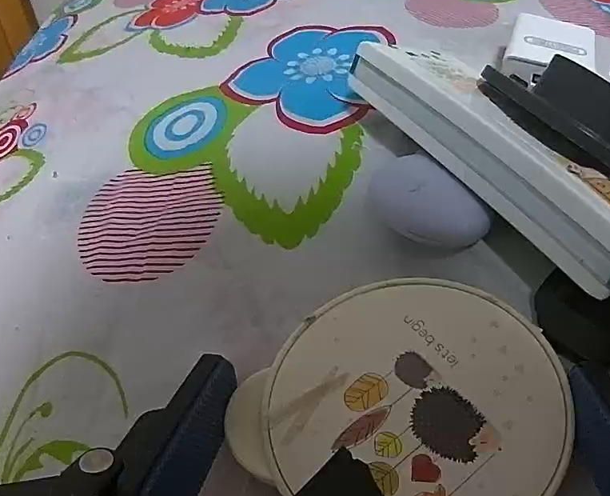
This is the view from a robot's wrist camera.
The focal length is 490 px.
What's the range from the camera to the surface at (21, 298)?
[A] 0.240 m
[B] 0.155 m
B
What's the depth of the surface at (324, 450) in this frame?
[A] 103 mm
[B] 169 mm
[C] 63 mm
A
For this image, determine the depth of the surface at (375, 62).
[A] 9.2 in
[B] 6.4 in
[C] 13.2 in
B
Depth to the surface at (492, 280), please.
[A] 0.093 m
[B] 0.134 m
B
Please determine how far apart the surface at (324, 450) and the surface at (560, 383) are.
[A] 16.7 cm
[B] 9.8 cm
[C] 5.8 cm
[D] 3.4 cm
C
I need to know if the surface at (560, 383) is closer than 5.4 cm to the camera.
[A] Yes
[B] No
B
